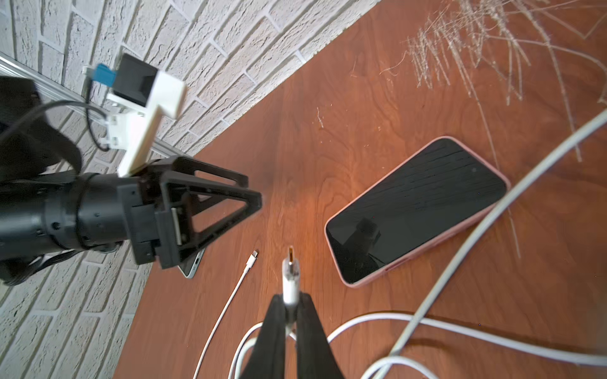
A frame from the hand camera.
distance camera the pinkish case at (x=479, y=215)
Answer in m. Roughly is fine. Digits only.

0.16

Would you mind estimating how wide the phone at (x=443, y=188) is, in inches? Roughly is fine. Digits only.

3

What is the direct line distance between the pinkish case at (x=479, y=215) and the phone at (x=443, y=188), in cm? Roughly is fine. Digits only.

3

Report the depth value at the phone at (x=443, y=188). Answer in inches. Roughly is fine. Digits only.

7

